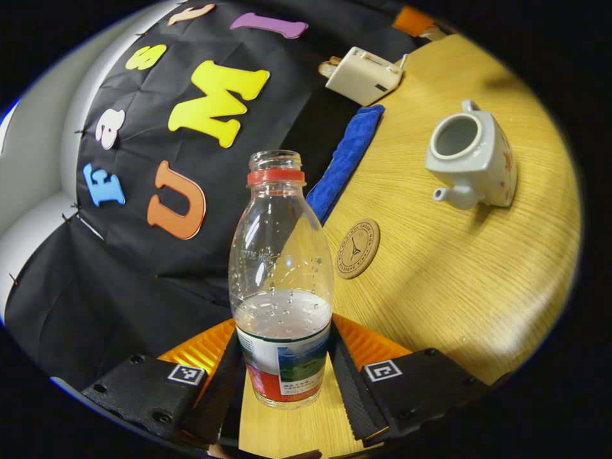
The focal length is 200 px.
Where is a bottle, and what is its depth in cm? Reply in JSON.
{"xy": [280, 263], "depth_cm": 8.9}
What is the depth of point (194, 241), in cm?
70.1
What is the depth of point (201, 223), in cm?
67.4
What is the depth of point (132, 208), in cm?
69.7
